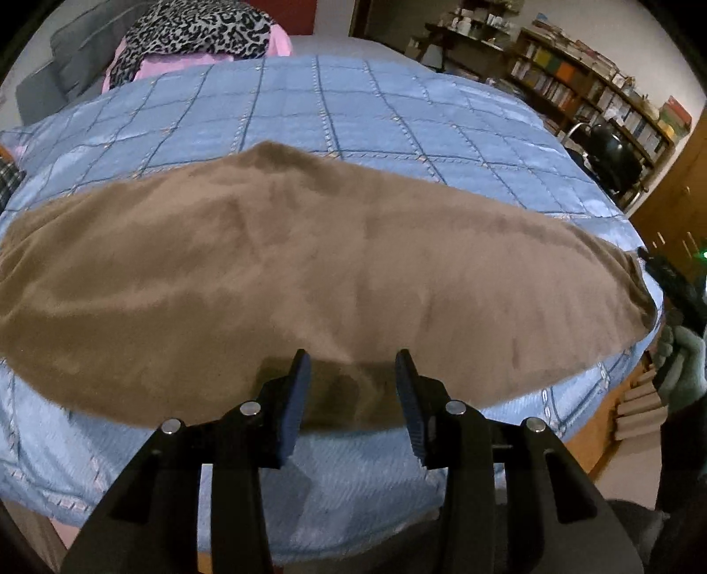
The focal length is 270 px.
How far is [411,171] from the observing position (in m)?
0.32

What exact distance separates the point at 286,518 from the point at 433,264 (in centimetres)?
21.0

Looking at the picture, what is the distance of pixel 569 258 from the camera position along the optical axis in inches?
9.50

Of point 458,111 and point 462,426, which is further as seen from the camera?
point 458,111

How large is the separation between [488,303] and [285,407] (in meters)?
0.17

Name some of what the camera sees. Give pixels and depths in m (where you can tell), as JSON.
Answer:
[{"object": "brown fleece pants", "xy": [309, 274], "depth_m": 0.186}, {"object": "dark chair", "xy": [614, 154]}, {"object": "blue quilted bed", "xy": [353, 105], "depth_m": 0.412}]

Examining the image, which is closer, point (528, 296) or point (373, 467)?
point (373, 467)

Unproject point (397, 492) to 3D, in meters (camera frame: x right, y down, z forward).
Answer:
(0.031, 0.133, 0.140)

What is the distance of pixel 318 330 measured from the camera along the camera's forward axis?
16.6cm

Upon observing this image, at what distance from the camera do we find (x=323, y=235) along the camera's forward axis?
0.20 m

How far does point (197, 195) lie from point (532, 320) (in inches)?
12.13

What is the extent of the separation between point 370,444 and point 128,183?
316mm

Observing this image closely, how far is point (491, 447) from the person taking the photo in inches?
2.29

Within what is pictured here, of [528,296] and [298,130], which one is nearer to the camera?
[528,296]

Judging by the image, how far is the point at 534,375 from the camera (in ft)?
0.56

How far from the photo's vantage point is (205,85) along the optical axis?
0.39 m

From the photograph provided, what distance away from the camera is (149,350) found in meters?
0.14

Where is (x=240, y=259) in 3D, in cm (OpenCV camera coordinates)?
(-8.0, -2.2, 18.4)
